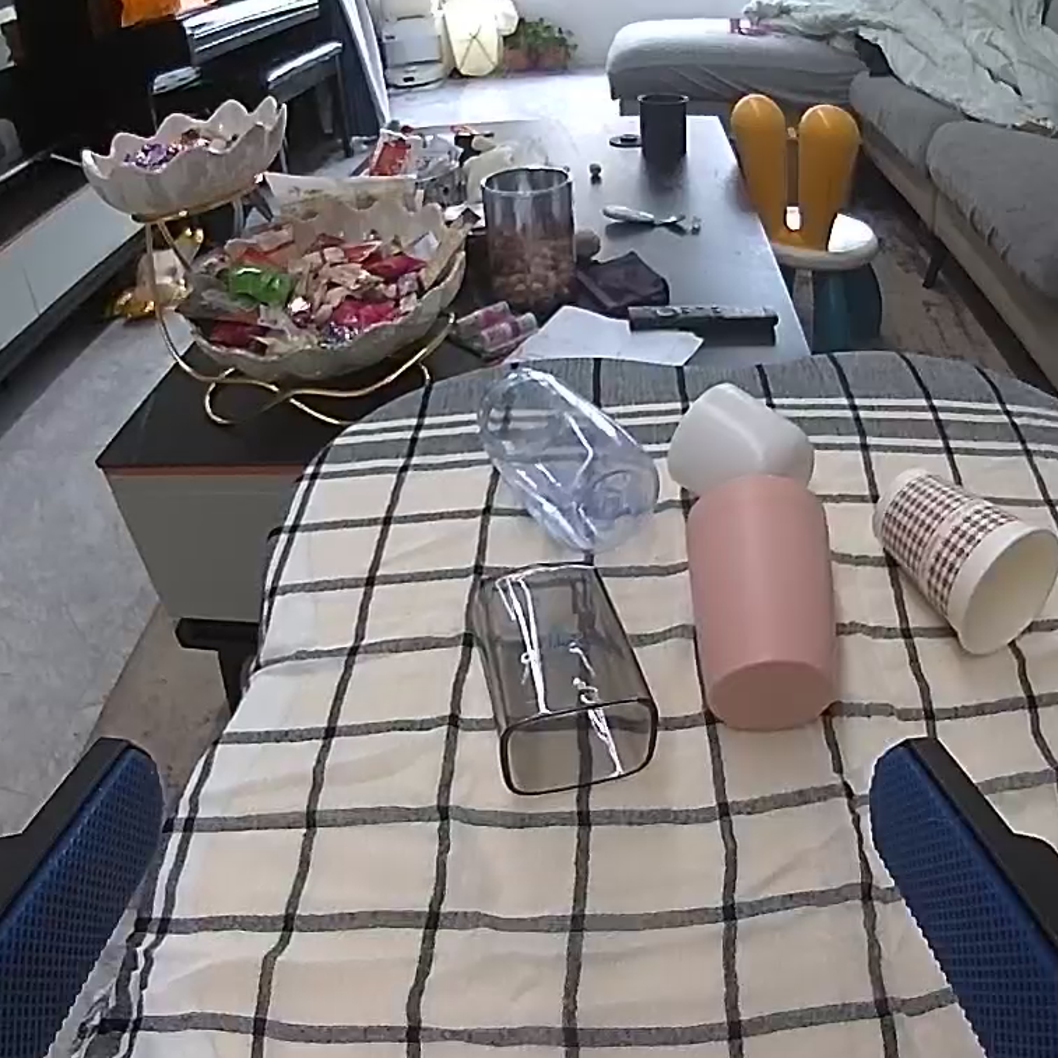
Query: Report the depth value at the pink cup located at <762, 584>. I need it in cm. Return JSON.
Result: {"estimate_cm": 37.1}
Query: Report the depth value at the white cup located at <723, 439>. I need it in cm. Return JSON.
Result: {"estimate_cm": 46.7}
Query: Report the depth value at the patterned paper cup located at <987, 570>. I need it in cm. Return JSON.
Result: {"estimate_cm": 36.2}
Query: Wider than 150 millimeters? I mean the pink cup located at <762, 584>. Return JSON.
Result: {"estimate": false}
